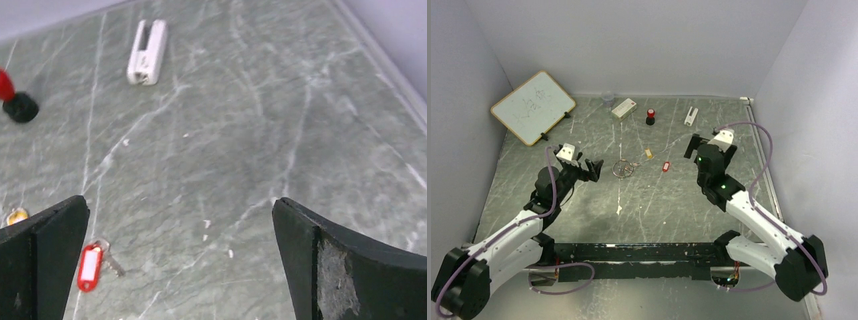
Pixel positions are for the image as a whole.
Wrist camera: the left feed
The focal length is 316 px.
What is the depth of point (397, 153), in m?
0.355
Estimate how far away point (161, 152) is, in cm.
38.9
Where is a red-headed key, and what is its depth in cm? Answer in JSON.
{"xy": [91, 266], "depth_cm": 33.2}
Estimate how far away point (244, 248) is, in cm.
32.8
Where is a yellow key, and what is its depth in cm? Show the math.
Location: (15, 214)
Endpoints: (7, 219), (27, 211)
Span in the image = sqrt((27 - 7)^2 + (219 - 211)^2) = 22 px
Actual span ≈ 2.5 cm
Distance = focal length * actual span / span in the image = 316 * 2.5 / 22 = 35.9 cm
